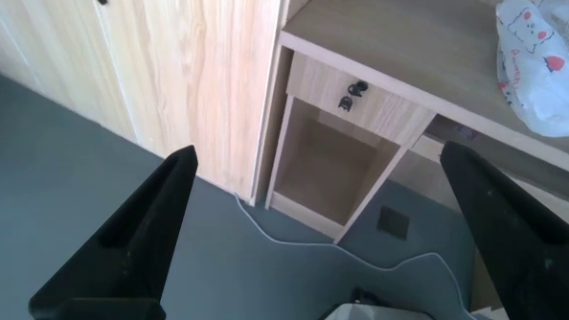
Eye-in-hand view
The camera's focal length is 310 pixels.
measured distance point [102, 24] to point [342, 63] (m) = 0.604
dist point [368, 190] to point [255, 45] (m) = 0.486
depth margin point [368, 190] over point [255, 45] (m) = 0.241
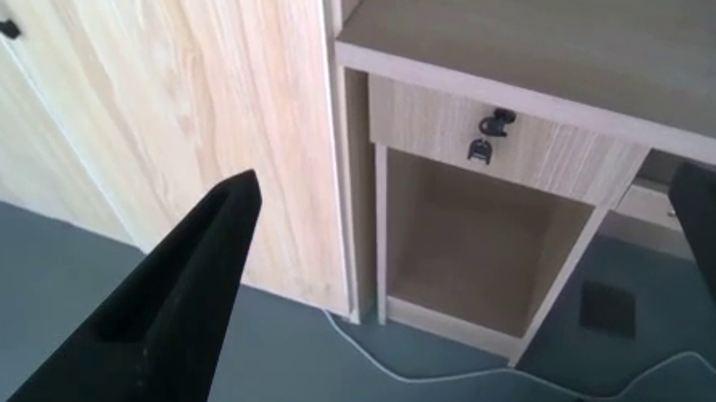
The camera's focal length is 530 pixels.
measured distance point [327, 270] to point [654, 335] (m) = 0.702
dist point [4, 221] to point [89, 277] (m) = 0.283
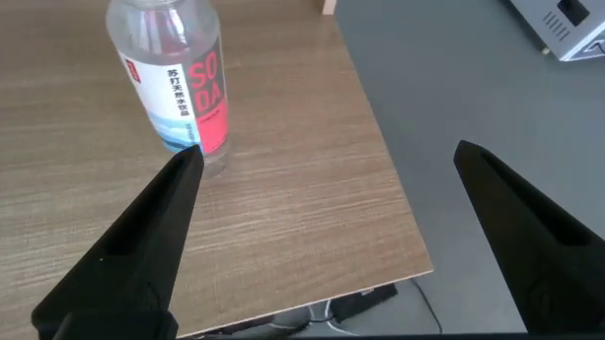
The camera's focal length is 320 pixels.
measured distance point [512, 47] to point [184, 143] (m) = 1.877
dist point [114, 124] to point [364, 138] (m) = 0.258
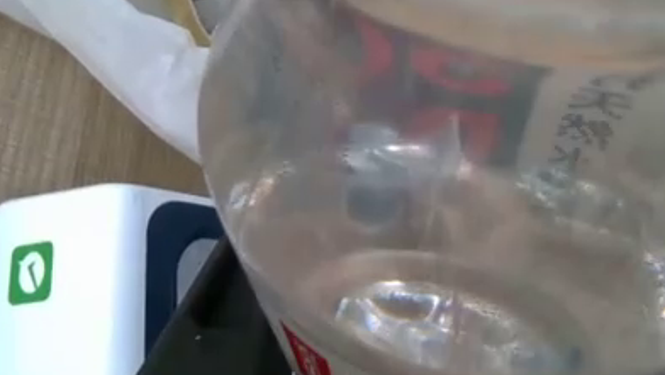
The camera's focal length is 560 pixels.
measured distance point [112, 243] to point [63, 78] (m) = 0.094
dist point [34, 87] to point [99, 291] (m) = 0.099
